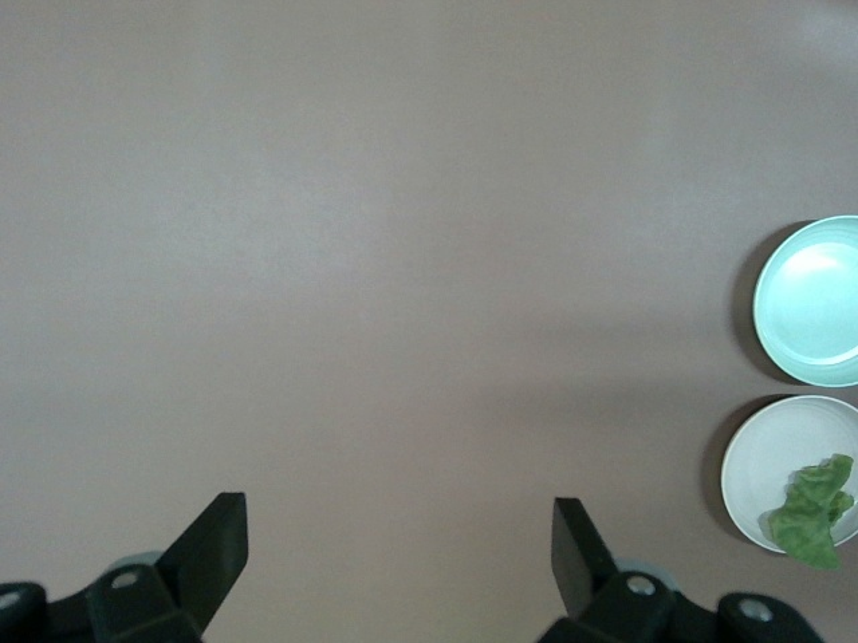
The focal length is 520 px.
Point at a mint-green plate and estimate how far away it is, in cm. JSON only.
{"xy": [806, 298], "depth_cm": 60.8}
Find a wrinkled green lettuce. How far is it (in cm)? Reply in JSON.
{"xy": [814, 505], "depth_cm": 61.1}
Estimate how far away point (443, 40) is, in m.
0.58
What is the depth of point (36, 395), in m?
0.63
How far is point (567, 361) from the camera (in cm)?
62.7
